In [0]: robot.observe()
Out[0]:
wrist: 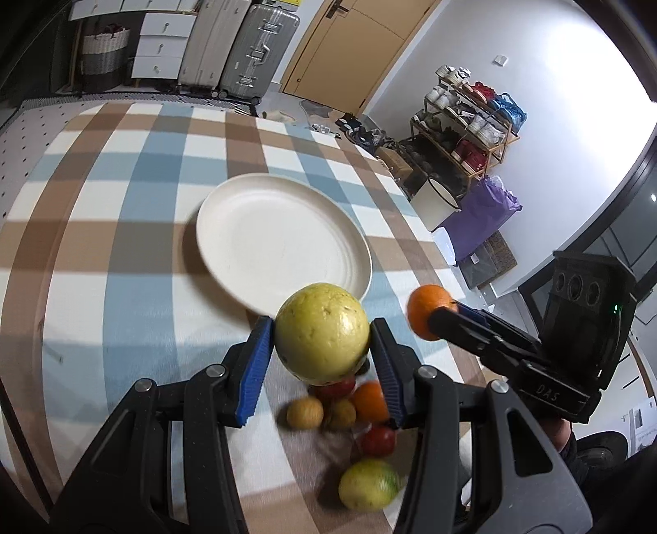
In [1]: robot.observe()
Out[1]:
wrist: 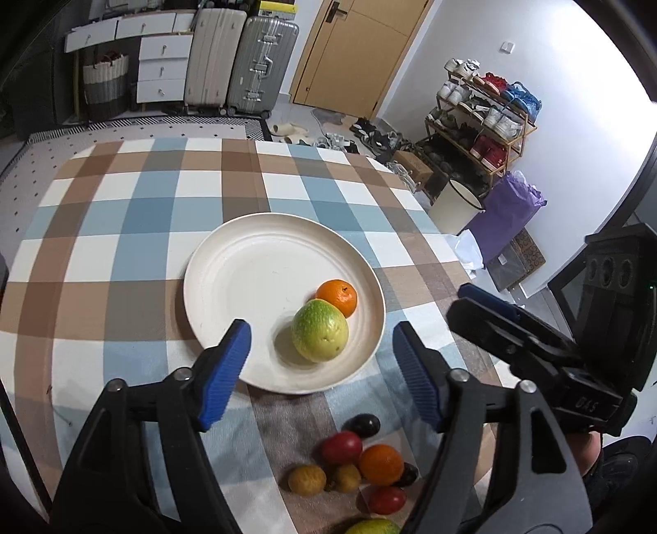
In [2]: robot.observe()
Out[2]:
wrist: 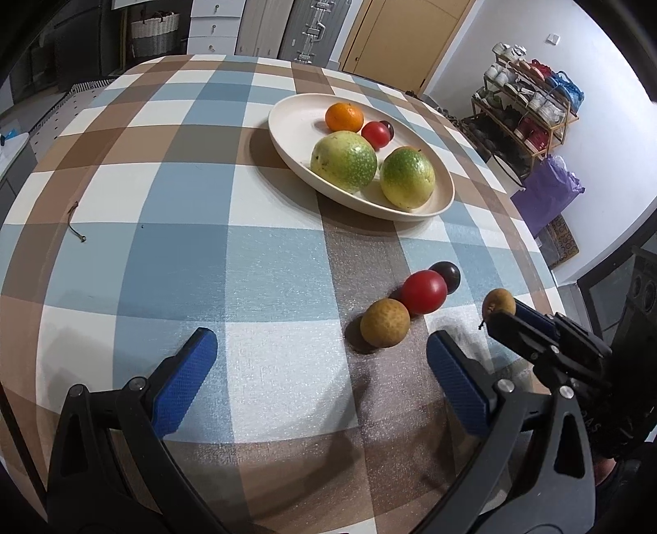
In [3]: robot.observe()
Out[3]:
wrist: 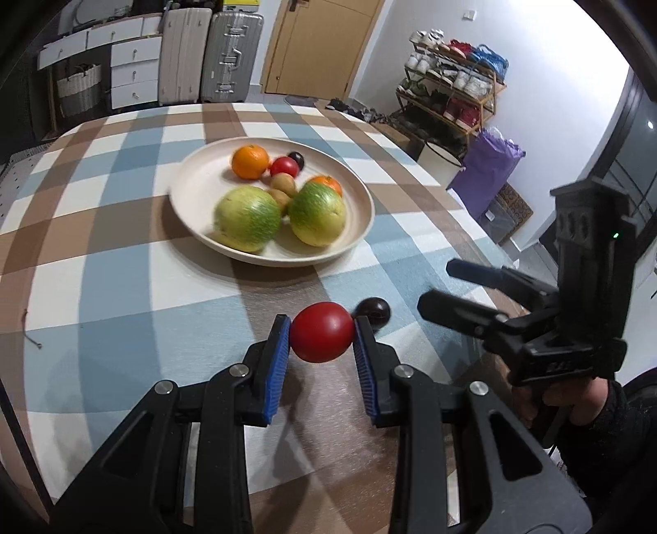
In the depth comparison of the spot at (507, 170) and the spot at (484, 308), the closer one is the spot at (484, 308).
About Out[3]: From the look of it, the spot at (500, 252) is 341 mm from the camera.
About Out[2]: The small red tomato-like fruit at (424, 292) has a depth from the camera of 148 mm.
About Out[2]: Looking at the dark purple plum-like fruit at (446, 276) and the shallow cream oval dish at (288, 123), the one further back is the shallow cream oval dish.
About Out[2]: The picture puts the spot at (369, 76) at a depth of 1897 mm.
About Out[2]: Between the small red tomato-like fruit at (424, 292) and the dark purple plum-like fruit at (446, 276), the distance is 32 mm.
